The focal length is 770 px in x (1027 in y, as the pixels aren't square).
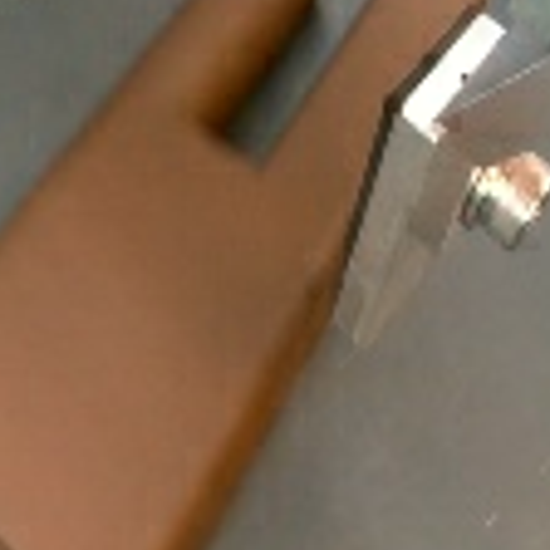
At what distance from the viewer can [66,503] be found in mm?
123

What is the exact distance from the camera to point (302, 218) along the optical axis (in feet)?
0.515

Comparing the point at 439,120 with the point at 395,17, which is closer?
the point at 439,120

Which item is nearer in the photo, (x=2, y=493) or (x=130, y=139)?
(x=2, y=493)

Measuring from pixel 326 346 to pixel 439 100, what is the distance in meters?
0.069

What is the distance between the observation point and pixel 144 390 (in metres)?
0.135

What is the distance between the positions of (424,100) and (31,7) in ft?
0.454

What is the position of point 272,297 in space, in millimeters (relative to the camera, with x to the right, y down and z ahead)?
(-1, 3, 147)

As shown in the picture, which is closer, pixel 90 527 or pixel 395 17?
pixel 90 527

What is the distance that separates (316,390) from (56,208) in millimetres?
62

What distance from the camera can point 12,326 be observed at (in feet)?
0.449

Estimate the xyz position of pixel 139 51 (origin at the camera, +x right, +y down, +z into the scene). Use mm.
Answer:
(-37, -46, 207)

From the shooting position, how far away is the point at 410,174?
0.381 feet

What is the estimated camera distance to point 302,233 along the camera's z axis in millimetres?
155

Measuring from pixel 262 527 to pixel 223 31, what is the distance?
0.282ft

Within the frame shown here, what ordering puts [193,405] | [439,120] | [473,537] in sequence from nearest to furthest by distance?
[439,120] < [193,405] < [473,537]

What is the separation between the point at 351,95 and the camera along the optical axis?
0.174m

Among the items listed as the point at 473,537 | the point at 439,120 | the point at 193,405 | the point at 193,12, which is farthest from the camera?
the point at 193,12

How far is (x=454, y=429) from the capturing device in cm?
16.8

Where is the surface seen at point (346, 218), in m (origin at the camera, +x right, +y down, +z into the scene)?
(0.014, -0.009, 0.159)

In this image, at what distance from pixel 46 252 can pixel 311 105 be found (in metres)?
0.063

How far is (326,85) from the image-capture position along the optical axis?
17.5 cm

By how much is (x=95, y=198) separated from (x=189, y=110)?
0.099ft
